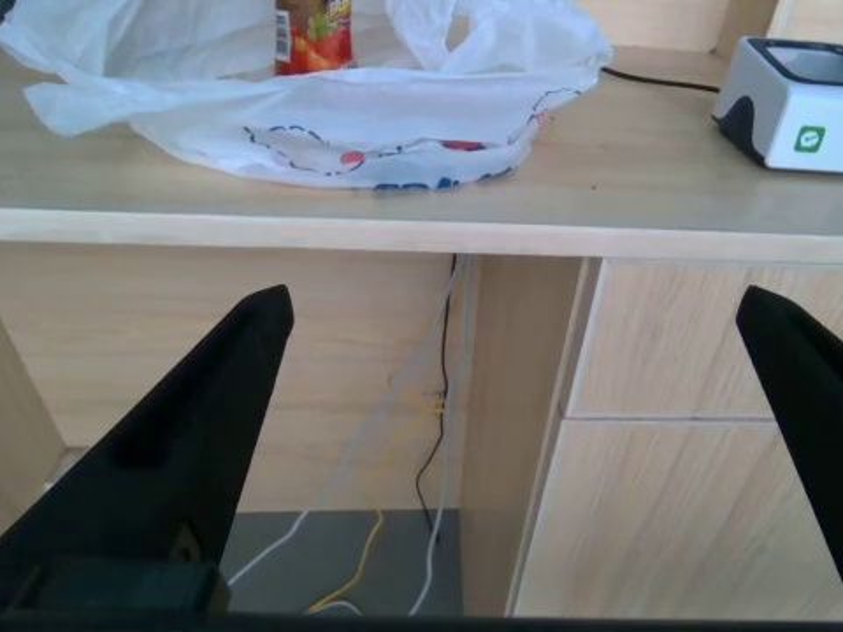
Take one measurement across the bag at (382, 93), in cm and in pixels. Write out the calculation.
Real size ≈ 30.3 cm
Edges: (25, 93), (582, 93)
Apparent size = 582 - 25 = 557 px
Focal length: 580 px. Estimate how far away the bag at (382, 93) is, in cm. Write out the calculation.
Distance = focal length × real size / apparent size = 580 × 30.3 / 557 = 31.6 cm
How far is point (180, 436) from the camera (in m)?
0.086
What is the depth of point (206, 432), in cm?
8.8
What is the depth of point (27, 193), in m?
0.307
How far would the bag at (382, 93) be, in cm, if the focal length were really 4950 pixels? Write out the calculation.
Distance = focal length × real size / apparent size = 4950 × 30.3 / 557 = 269.3 cm
